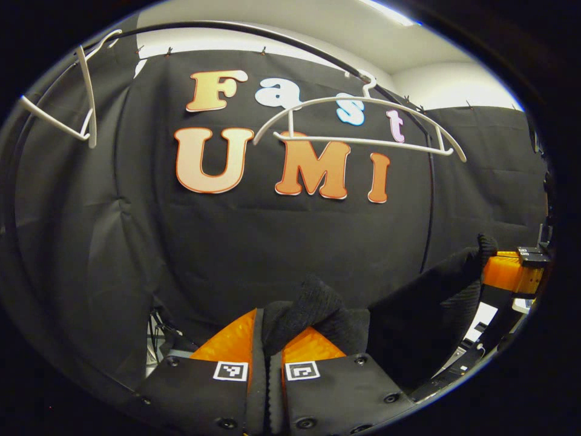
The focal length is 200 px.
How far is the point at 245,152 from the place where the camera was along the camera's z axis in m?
0.701

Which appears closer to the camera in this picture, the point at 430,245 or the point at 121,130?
the point at 121,130

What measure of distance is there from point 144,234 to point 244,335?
813mm

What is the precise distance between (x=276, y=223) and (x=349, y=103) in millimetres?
791

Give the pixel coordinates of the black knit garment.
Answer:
(327, 315)

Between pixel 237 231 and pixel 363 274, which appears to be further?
pixel 363 274

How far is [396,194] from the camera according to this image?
0.919 meters

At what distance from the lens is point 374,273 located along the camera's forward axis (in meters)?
0.925

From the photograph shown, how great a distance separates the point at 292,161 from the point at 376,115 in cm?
63.9

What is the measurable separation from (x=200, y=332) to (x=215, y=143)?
40.53 inches

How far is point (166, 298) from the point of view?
695 millimetres

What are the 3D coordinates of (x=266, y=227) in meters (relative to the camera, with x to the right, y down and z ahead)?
(-0.093, 0.042, 0.753)

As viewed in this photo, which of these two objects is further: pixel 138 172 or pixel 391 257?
pixel 391 257

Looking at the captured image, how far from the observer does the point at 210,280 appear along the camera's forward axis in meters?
0.725

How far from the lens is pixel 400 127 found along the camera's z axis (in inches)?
36.41

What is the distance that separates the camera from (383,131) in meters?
0.893

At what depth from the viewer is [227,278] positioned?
74.1cm

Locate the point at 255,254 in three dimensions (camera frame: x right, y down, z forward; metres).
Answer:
(-0.138, 0.167, 0.755)
